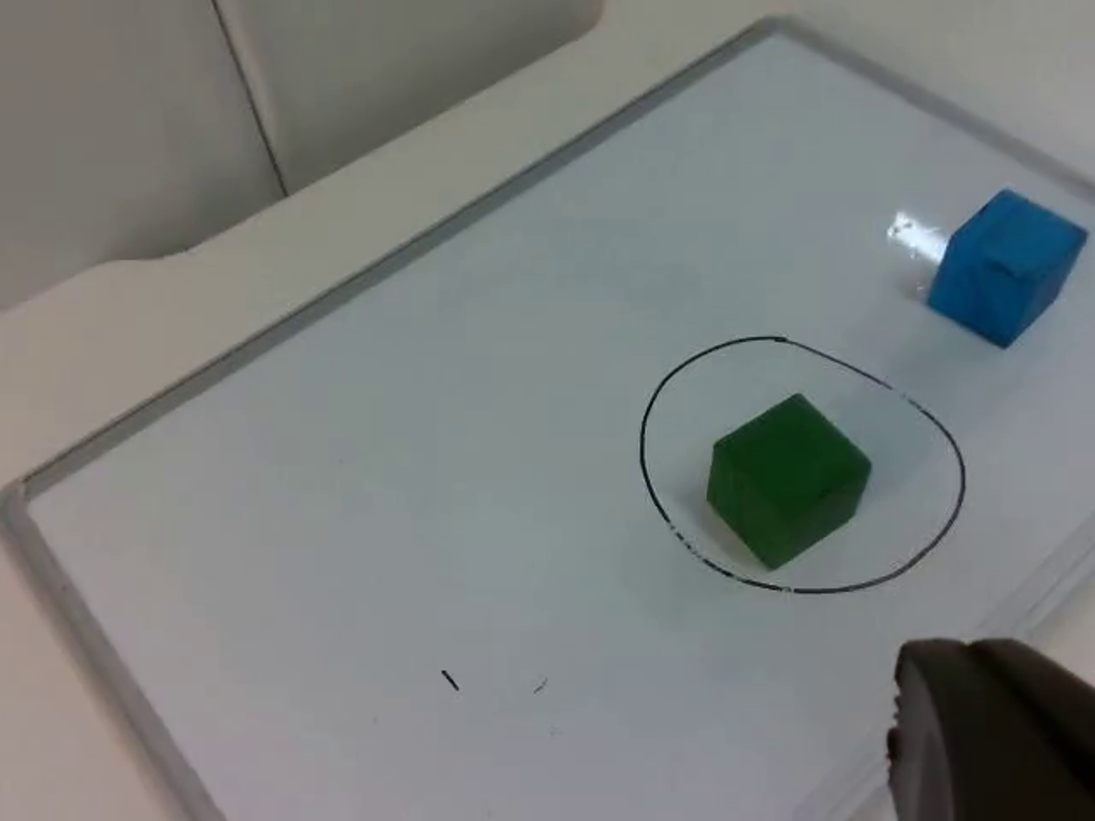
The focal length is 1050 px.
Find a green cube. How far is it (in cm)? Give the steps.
Pixel: (789, 476)
Opposite edges: (729, 528), (839, 430)
Apparent span = sqrt((839 - 729)**2 + (528 - 430)**2) = 147 px
Actual span ~ 6.9 cm
Depth = focal length * actual span / apparent span = 1050 * 6.9 / 147 = 49.3 cm
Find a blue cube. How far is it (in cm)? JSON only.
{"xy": [1005, 267], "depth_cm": 52.2}
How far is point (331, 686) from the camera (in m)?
0.469
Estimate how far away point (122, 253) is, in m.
0.673
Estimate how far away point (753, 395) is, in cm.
54.8
